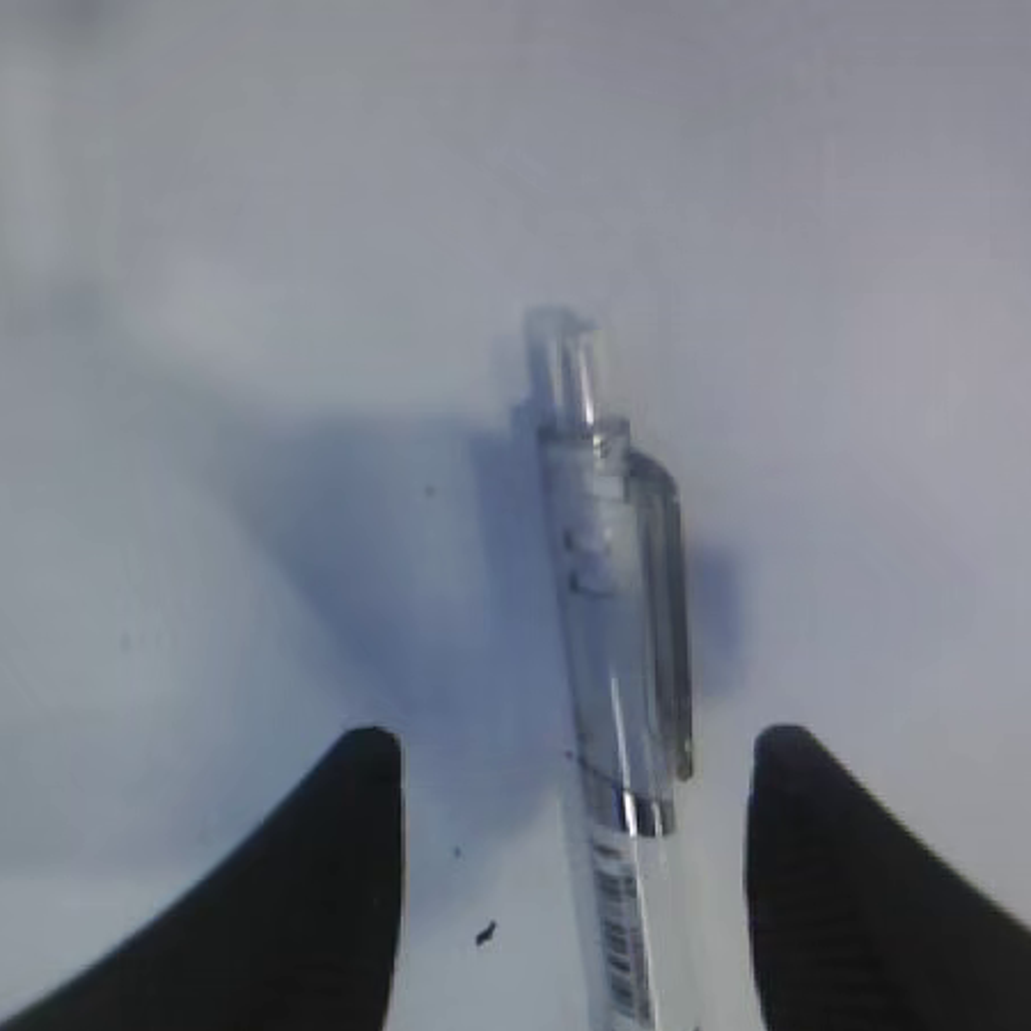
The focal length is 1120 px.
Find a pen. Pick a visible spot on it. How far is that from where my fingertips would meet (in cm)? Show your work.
Where the fingertips would meet: pixel (579, 809), depth ≈ 12.0 cm
Pen: pixel (610, 498), depth ≈ 12.4 cm
Forward = object depth - fingertip depth = 12.4 - 12.0 = 0.4 cm
Right of the fingertips ≈ 0.4 cm
Down from the fingertips ≈ -3.3 cm
Distance = sqrt(forward^2 + right^2 + down^2) = sqrt(0.4^2 + 0.4^2 + (-3.3)^2) = 3.3 cm
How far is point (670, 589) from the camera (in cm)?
13.1
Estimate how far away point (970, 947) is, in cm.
7.8
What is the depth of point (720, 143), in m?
0.121
